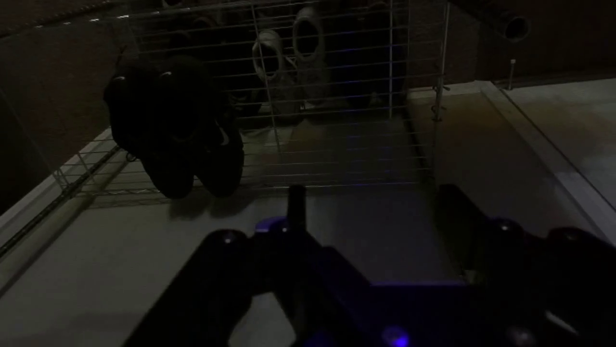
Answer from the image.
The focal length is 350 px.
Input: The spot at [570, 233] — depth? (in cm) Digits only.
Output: 11.6
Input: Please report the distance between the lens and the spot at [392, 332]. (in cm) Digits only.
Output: 7.0
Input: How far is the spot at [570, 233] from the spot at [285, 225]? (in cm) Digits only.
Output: 9.4
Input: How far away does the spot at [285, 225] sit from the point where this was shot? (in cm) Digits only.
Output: 12.4
